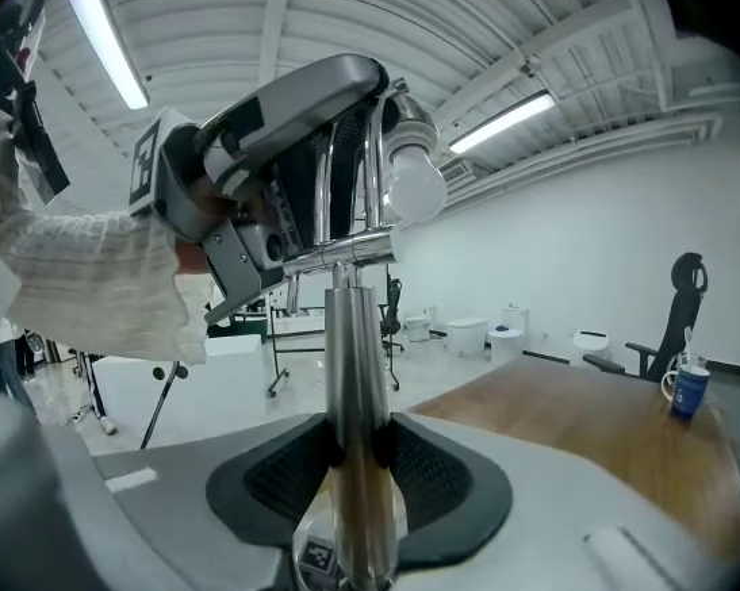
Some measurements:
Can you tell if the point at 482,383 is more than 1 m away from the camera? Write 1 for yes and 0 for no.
0
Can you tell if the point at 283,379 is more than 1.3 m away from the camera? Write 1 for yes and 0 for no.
1
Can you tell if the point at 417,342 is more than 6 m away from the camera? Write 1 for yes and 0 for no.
0
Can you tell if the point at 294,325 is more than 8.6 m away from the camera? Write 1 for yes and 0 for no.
0
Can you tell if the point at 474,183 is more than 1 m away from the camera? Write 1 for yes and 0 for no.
1
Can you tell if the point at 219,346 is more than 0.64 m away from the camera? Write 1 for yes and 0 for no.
1
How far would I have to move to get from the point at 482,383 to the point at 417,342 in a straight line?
about 3.20 m
